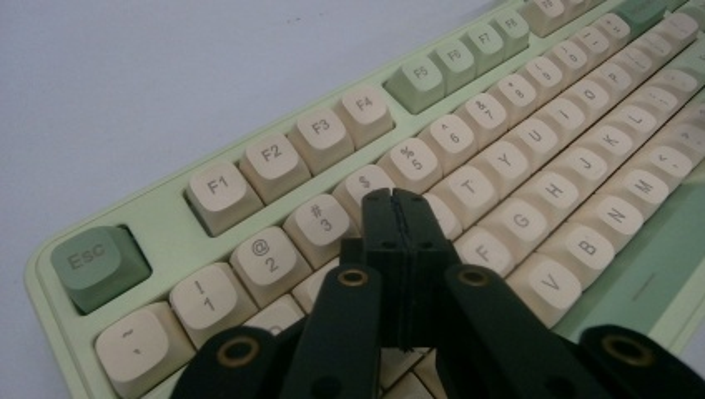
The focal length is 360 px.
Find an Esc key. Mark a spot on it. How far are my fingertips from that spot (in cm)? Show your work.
Where the fingertips would meet: at (385, 220), depth ≈ 11.2 cm
Esc key: at (98, 265), depth ≈ 9.4 cm
Ahead = object depth − fingertip depth = 9.4 − 11.2 = -1.8 cm
Right of the fingertips ≈ -7.7 cm
Down from the fingertips ≈ 1.1 cm
Distance = √(ahead² + right² + down²) = √((-1.8)² + (-7.7)² + 1.1²) = 8.0 cm
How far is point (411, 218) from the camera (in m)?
0.083
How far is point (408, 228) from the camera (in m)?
0.080
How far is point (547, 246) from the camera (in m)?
0.115
